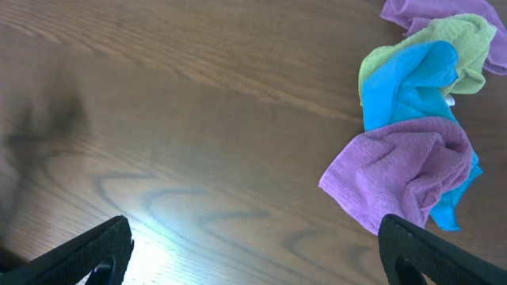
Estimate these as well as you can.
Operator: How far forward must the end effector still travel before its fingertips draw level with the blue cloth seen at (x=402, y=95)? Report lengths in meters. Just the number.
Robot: 0.306
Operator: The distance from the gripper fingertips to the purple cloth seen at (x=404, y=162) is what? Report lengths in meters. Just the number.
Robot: 0.329
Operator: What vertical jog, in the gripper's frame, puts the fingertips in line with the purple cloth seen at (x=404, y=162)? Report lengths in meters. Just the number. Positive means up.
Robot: -0.100
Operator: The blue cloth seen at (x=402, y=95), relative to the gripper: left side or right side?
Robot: right
